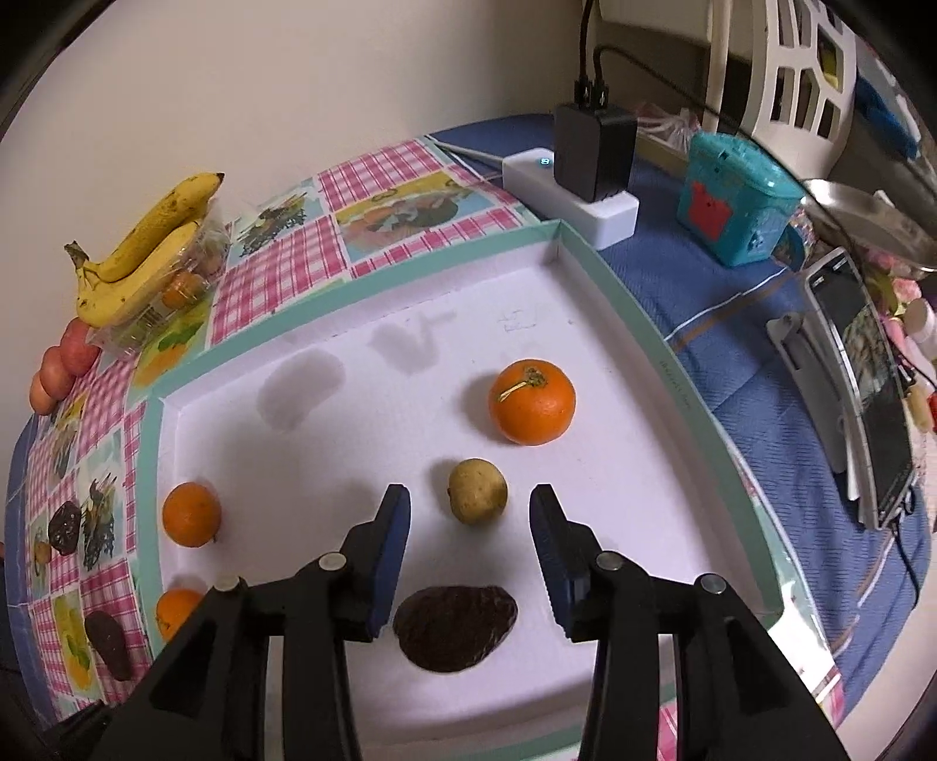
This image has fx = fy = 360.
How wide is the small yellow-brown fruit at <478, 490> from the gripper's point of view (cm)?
Roughly 2.3 centimetres.
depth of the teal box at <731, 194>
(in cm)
16.1 centimetres.
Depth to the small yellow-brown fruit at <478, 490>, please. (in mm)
About 129 millimetres.
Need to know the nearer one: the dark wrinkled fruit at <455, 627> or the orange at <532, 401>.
The dark wrinkled fruit, I think.
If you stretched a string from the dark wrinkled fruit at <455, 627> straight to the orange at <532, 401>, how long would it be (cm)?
approx 8.6 centimetres
